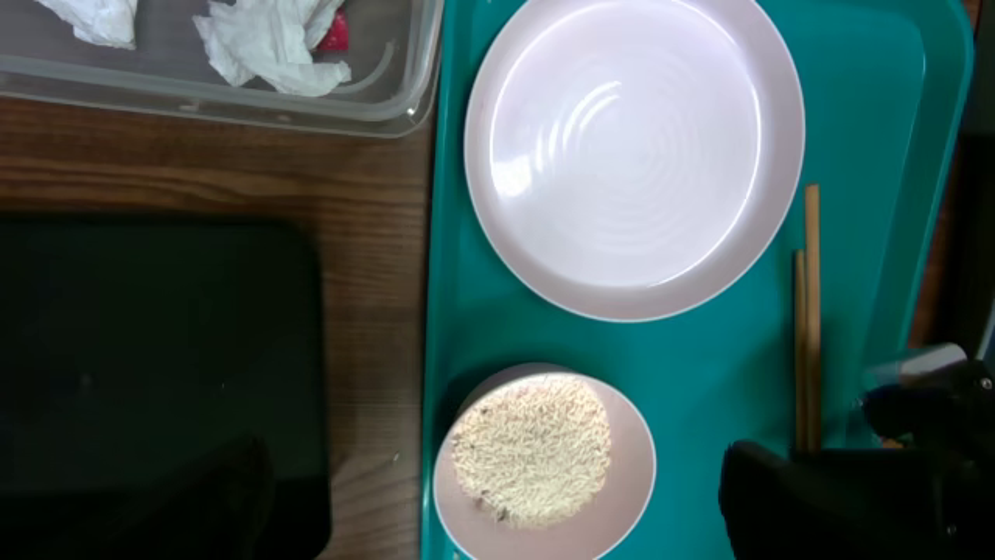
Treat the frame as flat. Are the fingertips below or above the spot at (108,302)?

Below.

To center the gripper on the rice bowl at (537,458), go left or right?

Right.

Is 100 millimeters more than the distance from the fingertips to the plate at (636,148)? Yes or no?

No.

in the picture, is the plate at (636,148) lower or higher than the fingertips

Higher.

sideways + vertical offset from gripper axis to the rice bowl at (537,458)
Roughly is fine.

22 millimeters to the right / 147 millimeters down.

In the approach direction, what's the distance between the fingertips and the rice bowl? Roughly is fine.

Approximately 146 millimeters.

